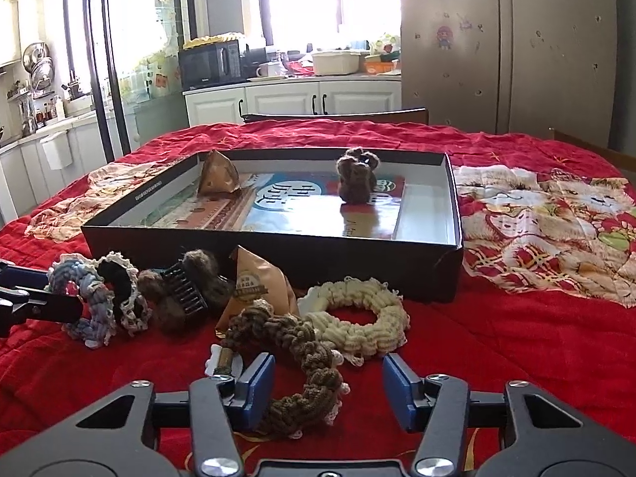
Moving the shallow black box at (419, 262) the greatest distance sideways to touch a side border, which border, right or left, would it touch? Left.
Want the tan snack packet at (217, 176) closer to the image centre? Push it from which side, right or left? Left.
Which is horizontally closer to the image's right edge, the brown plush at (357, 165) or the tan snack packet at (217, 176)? The brown plush.
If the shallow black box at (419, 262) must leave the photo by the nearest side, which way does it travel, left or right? Right.
